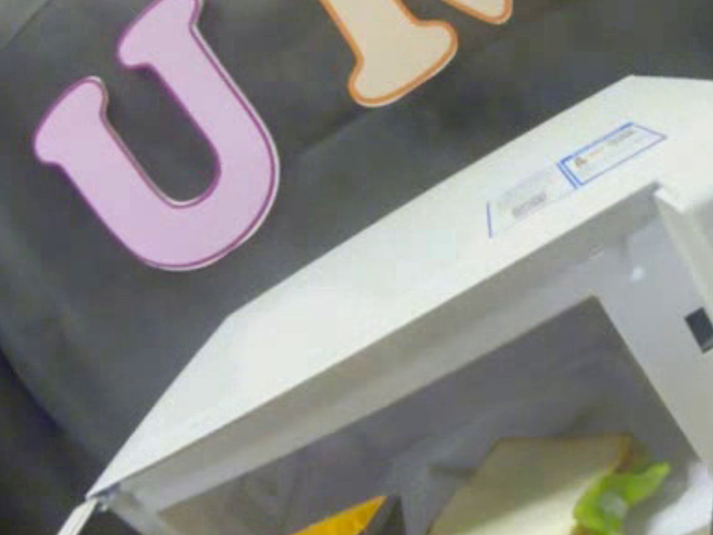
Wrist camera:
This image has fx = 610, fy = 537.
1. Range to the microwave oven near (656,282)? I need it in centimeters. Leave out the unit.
19.8
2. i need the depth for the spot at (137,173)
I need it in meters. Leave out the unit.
0.647
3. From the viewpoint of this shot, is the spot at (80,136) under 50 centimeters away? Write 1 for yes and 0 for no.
0
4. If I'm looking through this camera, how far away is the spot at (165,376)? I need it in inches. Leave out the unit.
29.4
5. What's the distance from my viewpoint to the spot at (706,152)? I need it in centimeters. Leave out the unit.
18.9
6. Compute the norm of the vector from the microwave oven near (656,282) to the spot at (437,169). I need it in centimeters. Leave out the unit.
41.3
